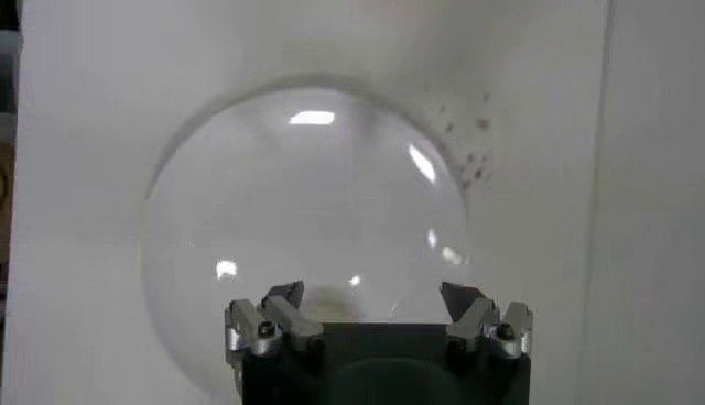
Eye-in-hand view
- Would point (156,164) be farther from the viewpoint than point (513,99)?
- No
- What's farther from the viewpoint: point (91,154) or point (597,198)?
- Point (597,198)
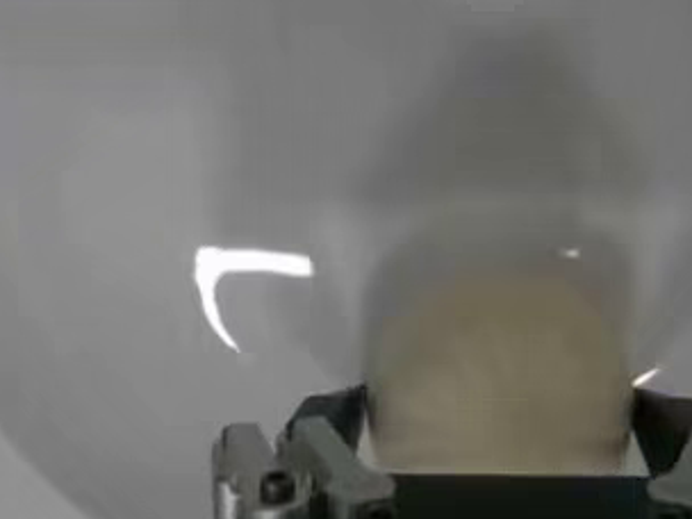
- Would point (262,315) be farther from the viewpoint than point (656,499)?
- Yes
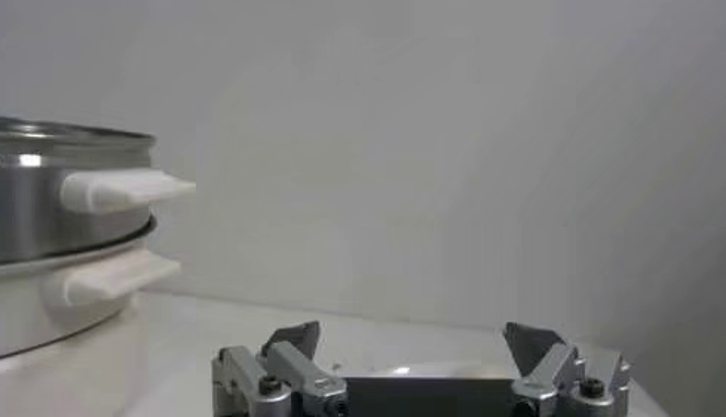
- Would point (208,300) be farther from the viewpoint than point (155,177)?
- Yes
